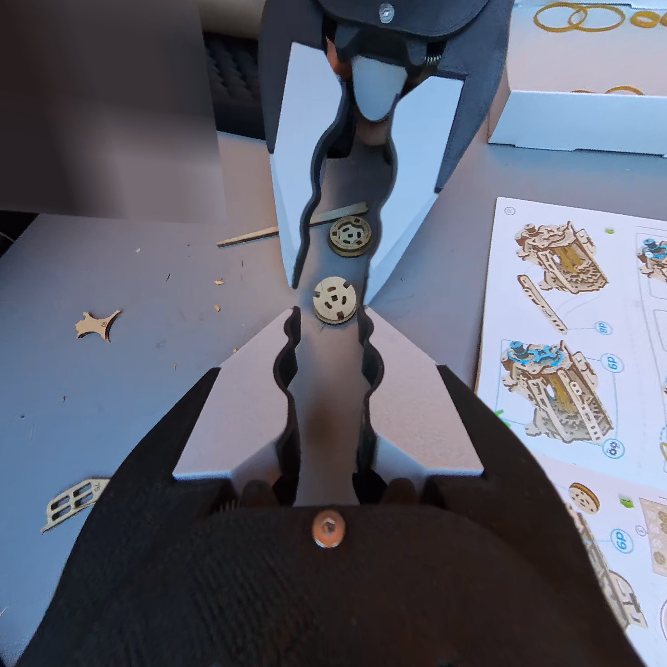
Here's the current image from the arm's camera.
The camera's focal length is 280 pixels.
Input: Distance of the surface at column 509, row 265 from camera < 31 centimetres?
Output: yes
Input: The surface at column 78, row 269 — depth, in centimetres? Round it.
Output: ~19 centimetres
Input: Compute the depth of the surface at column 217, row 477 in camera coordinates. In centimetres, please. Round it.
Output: ~6 centimetres
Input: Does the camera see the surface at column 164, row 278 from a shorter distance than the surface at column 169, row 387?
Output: no
